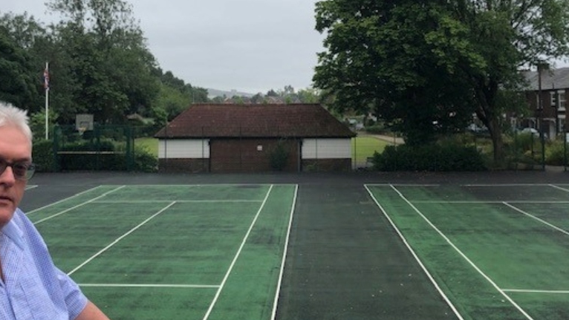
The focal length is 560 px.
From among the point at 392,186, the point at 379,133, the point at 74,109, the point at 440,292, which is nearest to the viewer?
the point at 440,292

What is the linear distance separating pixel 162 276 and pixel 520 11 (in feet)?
87.8

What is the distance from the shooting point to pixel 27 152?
1863mm

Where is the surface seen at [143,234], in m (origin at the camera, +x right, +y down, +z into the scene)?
(-3.92, 2.07, 15.45)

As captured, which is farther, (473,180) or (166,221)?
(473,180)

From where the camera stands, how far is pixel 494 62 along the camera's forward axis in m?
29.3

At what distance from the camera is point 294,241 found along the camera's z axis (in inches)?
571

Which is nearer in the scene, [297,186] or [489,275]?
[489,275]

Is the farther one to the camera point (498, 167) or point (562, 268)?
point (498, 167)

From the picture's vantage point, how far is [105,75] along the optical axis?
55.2 meters

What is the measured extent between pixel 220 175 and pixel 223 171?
7.94 ft

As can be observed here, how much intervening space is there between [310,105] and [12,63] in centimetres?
2191

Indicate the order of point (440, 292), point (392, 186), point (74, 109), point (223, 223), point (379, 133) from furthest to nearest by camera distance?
point (379, 133)
point (74, 109)
point (392, 186)
point (223, 223)
point (440, 292)

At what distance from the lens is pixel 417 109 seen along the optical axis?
1253 inches

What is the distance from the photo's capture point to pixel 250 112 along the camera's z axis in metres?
37.2

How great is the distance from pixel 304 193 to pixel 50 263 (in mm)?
21853

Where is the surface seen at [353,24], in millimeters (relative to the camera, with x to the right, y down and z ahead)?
(3579, -7098, 29644)

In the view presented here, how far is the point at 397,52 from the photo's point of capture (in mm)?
29413

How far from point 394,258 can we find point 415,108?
2037 cm

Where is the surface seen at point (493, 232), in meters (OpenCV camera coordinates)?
(5.79, 2.00, 15.74)

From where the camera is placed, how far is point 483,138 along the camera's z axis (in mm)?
42003

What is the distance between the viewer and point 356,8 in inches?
1225

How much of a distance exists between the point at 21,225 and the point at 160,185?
25822mm
